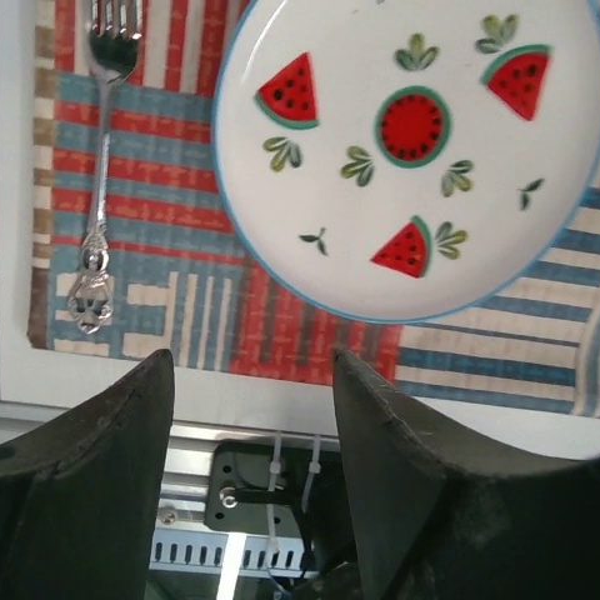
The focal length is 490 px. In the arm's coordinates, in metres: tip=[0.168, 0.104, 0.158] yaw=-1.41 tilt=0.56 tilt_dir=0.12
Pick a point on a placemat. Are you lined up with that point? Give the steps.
Placemat: at (561, 343)
Spot straight below the gripper: (249, 255)
Offset right in the image ≈ 0.203 m
Offset up in the image ≈ -0.062 m
Image right, in the arm's axes = (cos(yaw), sin(yaw)) = (cos(-1.41), sin(-1.41)) = (0.160, -0.987)
Image up, in the arm's axes = (-sin(yaw), cos(yaw)) = (0.987, 0.160)
Move = offset right * image right + offset up * image up = 0.203 * (0.160, -0.987) + (-0.062) * (0.987, 0.160) = (-0.029, -0.210) m
New position = tip + move = (0.168, 0.104) + (-0.029, -0.210) = (0.139, -0.106) m
Length of the move = sqrt((-0.029)^2 + (-0.210)^2) = 0.212 m
Lined up (within 0.02 m)? 0.212 >= 0.02, so no
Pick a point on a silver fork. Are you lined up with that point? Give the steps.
Silver fork: at (114, 25)
Spot straight below the gripper: (249, 255)
Offset right in the image ≈ -0.065 m
Offset up in the image ≈ 0.121 m
Image right, in the arm's axes = (cos(yaw), sin(yaw)) = (cos(-1.41), sin(-1.41)) = (0.160, -0.987)
Image up, in the arm's axes = (-sin(yaw), cos(yaw)) = (0.987, 0.160)
Move = offset right * image right + offset up * image up = -0.065 * (0.160, -0.987) + 0.121 * (0.987, 0.160) = (0.109, 0.084) m
New position = tip + move = (0.168, 0.104) + (0.109, 0.084) = (0.277, 0.188) m
Length of the move = sqrt(0.109^2 + 0.084^2) = 0.138 m
Lined up (within 0.02 m)? 0.138 >= 0.02, so no
